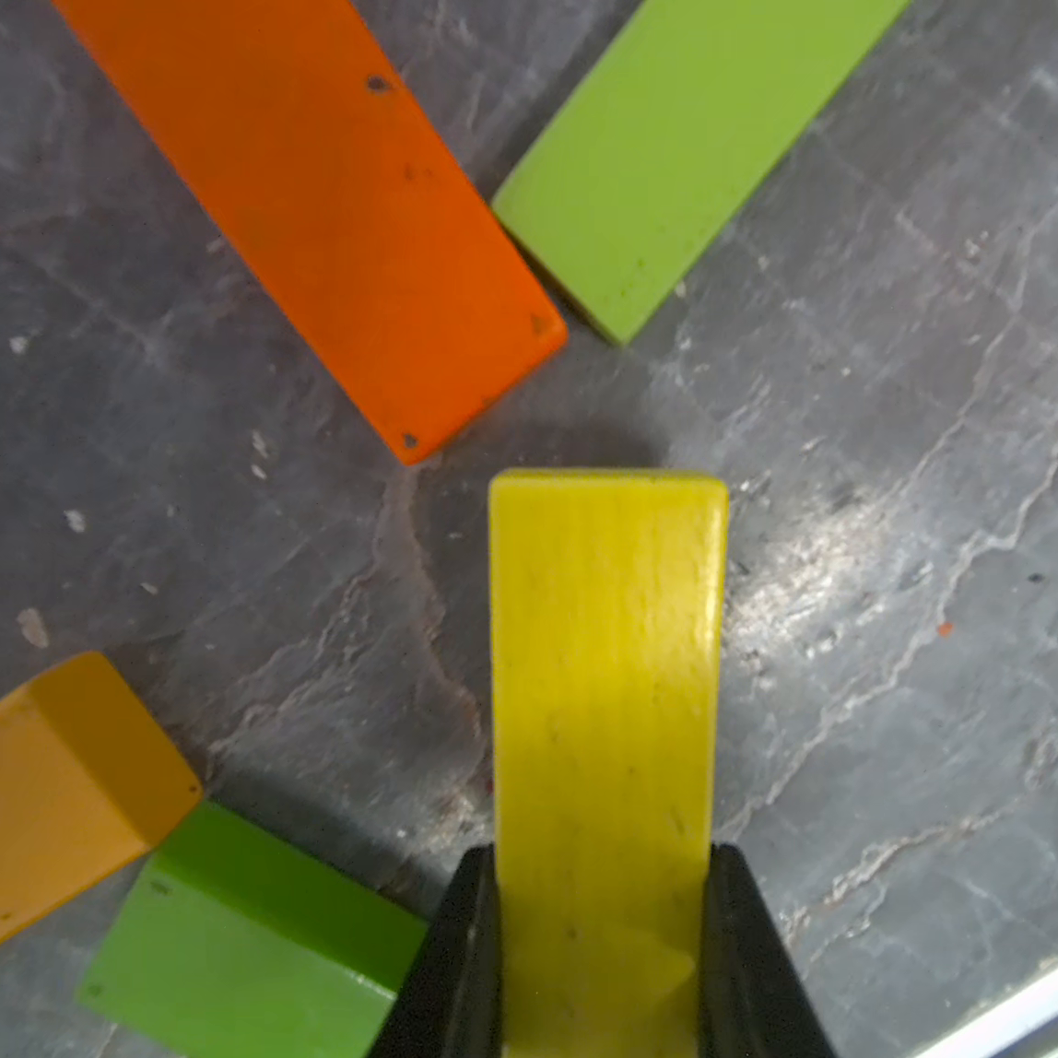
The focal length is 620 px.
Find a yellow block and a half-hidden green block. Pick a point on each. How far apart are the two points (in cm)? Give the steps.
Yellow block: pixel (604, 543), depth ≈ 7.3 cm
Half-hidden green block: pixel (714, 78), depth ≈ 7.7 cm
Offset in the image plane ≈ 5.6 cm
Depth offset = 7.7 − 7.3 = 0.4 cm
Distance = √(offset in the image plane² + depth offset²) = √(5.6² + 0.4²) = 5.6 cm
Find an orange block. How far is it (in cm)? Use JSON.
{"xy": [57, 785], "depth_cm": 8.8}
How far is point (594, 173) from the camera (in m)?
0.079
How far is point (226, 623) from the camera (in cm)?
9.9
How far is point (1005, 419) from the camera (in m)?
0.097
